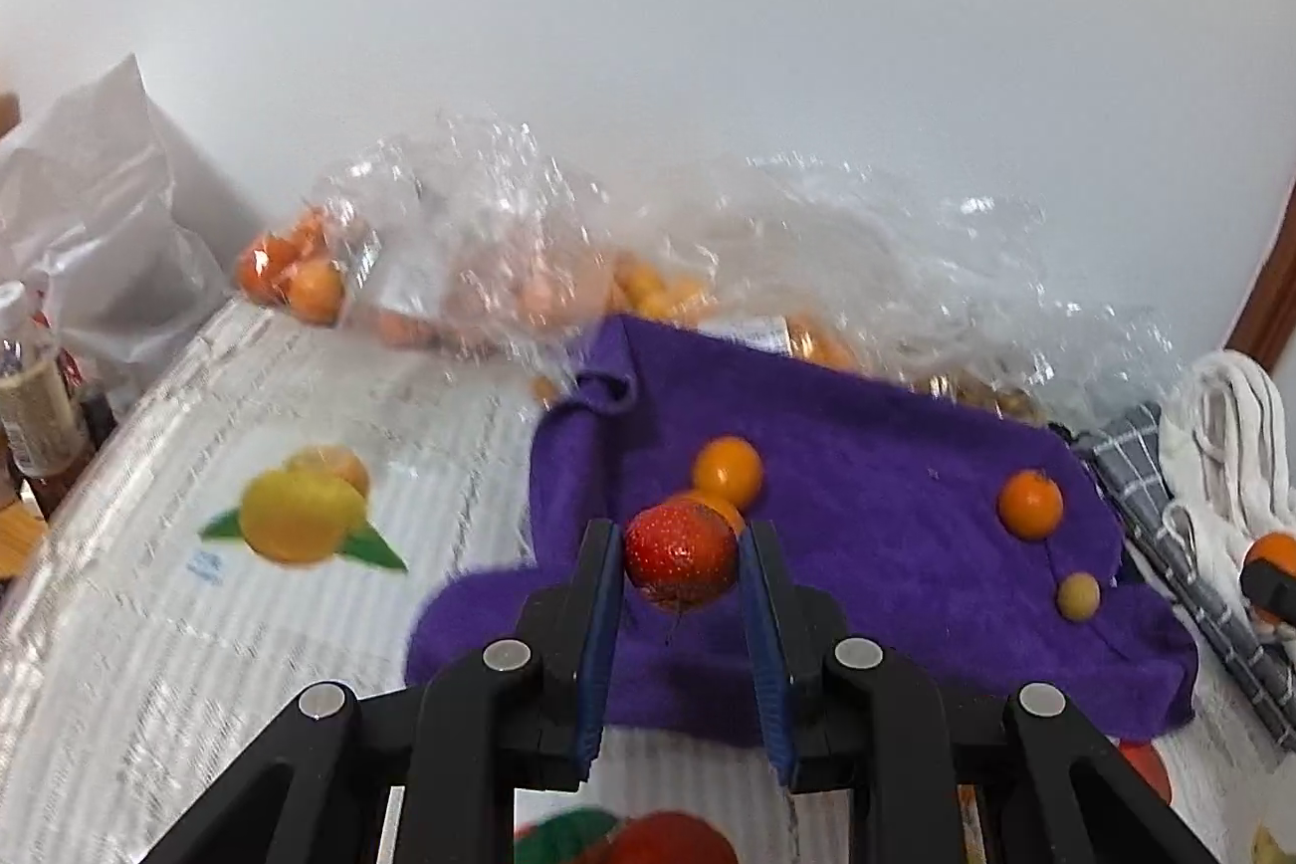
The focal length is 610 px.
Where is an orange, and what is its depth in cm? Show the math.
Location: (730, 471)
Edge pixels: (698, 454), (761, 484)
Size in the image = sqrt((761 - 698)^2 + (484 - 454)^2) = 70 px
Physical size ≈ 3.1 cm
Distance from the camera = focal length * physical size / size in the image = 610 * 3.1 / 70 = 27.0 cm
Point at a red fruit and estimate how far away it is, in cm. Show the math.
Location: (680, 551)
Edge pixels: (660, 504), (702, 605)
Size in the image = sqrt((702 - 660)^2 + (605 - 504)^2) = 109 px
Physical size ≈ 2.1 cm
Distance from the camera = focal length * physical size / size in the image = 610 * 2.1 / 109 = 11.8 cm
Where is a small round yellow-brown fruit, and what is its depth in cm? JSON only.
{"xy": [1078, 596], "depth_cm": 26.4}
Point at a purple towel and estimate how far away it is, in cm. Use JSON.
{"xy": [879, 498], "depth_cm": 31.9}
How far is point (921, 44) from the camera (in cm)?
36.7
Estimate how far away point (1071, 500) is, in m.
0.342
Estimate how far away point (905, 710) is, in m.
0.065
